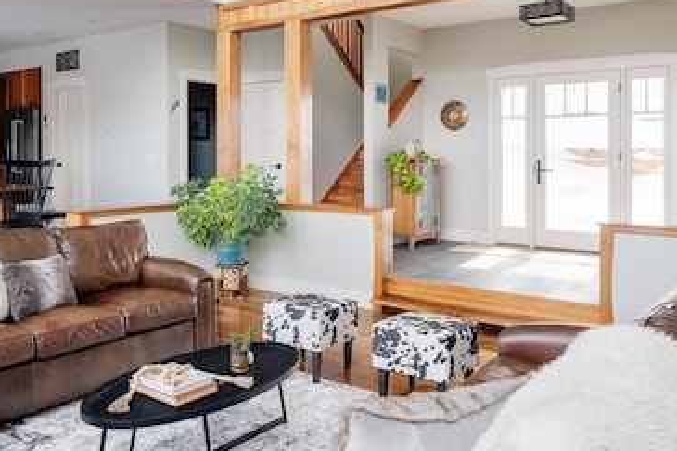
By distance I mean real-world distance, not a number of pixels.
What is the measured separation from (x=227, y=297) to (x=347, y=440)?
14.8 feet

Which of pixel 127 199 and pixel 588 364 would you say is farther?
pixel 127 199

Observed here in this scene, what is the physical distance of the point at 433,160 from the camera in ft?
27.1

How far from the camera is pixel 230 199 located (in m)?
5.44

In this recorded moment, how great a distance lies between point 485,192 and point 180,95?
4.05 meters

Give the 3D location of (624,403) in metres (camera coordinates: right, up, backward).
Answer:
(0.48, -0.30, -1.16)

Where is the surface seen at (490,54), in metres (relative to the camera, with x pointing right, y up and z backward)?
(1.93, 2.19, -8.10)

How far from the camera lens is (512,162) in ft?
26.7

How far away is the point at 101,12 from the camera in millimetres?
6426

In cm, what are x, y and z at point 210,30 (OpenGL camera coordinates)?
(-160, 244, -761)

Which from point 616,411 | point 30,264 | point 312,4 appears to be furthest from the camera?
point 312,4

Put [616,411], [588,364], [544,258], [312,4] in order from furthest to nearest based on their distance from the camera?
[544,258]
[312,4]
[588,364]
[616,411]

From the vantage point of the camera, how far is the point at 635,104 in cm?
732

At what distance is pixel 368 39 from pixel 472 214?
2.75 m

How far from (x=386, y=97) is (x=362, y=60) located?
0.77 m

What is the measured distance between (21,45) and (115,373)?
22.8ft

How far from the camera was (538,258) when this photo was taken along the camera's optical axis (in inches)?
287

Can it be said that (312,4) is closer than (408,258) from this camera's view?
Yes

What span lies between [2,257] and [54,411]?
2.93ft

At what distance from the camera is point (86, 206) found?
817 cm

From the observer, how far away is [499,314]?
4.91 metres

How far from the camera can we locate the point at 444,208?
28.5 ft

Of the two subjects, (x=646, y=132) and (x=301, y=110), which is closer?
(x=301, y=110)
